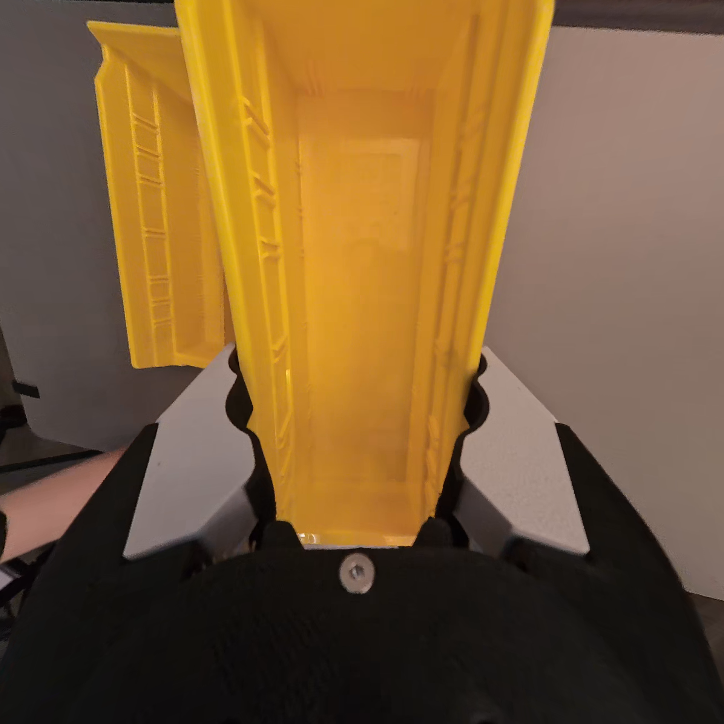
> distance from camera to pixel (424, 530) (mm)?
roughly 60 mm
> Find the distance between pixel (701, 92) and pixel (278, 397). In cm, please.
roughly 42.8 cm
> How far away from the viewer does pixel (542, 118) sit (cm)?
roughly 28.2 cm
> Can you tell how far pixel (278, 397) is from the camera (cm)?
roughly 15.3 cm
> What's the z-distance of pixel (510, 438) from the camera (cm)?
roughly 8.0 cm
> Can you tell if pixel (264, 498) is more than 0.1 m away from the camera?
no
